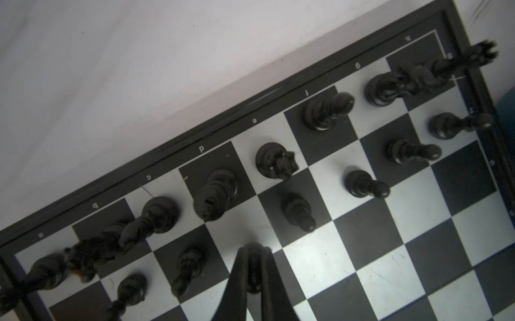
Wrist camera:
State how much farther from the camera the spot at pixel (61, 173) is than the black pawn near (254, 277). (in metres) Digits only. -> 0.05
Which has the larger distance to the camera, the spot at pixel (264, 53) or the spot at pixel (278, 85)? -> spot at pixel (264, 53)
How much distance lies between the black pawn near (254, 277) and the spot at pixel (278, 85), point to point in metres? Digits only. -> 0.09
